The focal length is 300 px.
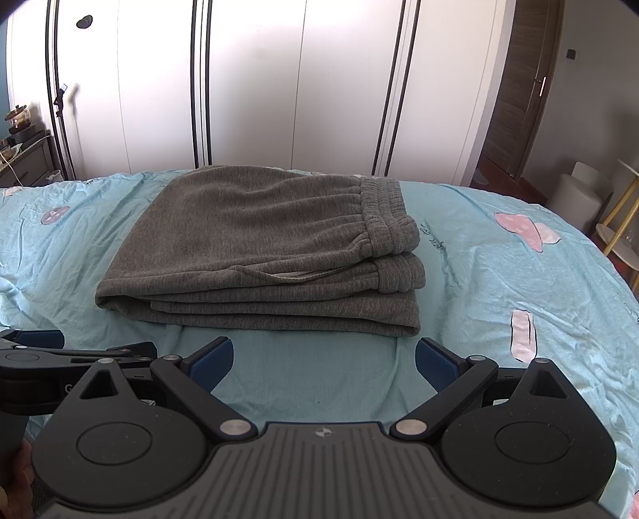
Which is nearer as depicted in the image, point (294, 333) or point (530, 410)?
point (530, 410)

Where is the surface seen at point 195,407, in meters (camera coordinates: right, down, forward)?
(-0.031, 0.032, 0.061)

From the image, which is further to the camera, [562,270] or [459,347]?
[562,270]

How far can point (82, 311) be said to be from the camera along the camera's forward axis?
25.2 cm

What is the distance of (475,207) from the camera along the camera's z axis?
1.637 feet

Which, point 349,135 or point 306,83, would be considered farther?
point 349,135

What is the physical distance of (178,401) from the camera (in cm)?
6.4

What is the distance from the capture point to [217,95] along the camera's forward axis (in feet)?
3.20

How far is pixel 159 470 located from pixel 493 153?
3.01 m

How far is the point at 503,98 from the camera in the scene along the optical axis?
1.99 meters

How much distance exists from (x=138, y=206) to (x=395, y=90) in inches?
40.96

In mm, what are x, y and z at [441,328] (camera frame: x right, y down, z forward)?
(122, 58, 288)

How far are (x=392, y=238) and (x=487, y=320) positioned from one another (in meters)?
0.15

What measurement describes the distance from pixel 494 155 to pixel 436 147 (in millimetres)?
1643

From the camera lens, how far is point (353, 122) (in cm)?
110.1

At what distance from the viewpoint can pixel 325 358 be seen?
25.4cm

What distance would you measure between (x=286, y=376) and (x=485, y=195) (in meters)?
0.55

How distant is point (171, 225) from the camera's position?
31.7 cm

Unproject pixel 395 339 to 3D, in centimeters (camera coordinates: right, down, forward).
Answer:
(6.9, 6.5, 27.6)

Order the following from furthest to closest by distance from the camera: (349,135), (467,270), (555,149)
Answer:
(555,149)
(349,135)
(467,270)

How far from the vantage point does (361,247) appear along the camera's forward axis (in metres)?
0.27

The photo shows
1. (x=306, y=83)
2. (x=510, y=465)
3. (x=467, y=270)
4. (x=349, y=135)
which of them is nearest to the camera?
(x=510, y=465)

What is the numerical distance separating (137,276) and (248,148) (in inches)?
41.42
